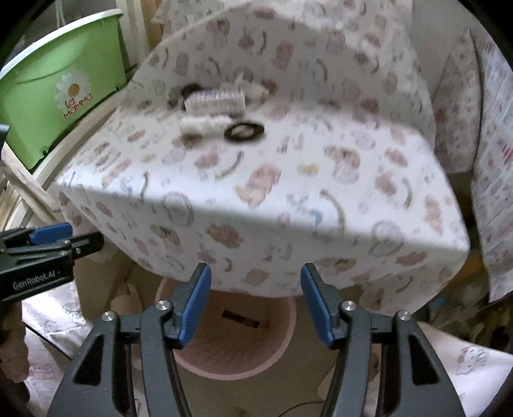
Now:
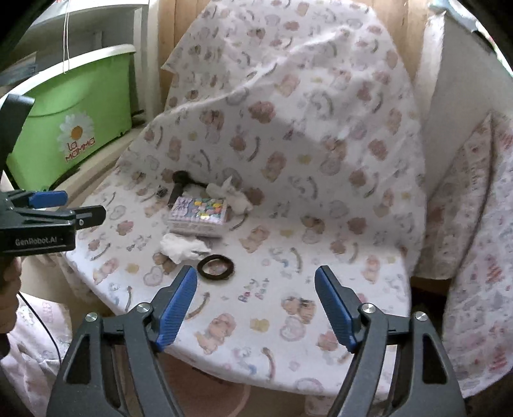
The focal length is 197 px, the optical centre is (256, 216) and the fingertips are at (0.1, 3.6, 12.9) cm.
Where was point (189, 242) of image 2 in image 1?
[212, 117]
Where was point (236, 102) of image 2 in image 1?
[239, 9]
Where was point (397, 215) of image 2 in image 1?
[405, 92]
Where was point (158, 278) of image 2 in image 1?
[180, 155]
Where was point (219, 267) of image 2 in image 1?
[247, 131]
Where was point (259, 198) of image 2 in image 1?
[273, 88]
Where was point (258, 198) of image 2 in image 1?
[272, 88]
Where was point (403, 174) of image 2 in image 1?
[401, 60]
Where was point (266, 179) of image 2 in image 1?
[277, 69]
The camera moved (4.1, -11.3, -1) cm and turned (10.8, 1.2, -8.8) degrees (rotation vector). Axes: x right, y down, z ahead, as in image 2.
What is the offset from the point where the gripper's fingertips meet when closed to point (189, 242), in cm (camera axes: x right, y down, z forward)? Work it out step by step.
Same point in image 1: (212, 117)
Lens distortion: too large to triangulate
Estimated depth ≈ 23.3 cm
Right of the camera ≈ -8.2 cm
Down from the camera ≈ 3.3 cm
From the fingertips = (right, down, depth) − fingertips = (-8.2, 3.3, 23.3) − (0.1, 3.6, 12.9) = (-8.3, -0.3, 10.4) cm
Between the fingers? no
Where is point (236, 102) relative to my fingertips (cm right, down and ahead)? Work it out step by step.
Same point in image 1: (239, 9)
Lens distortion: too large to triangulate
Estimated depth ≈ 22.3 cm
Right of the camera ≈ -2.6 cm
Down from the camera ≈ -14.7 cm
From the fingertips = (right, down, depth) − fingertips = (-2.6, -14.7, 22.3) − (0.1, 3.6, 12.9) = (-2.7, -18.3, 9.4) cm
Between the fingers? no
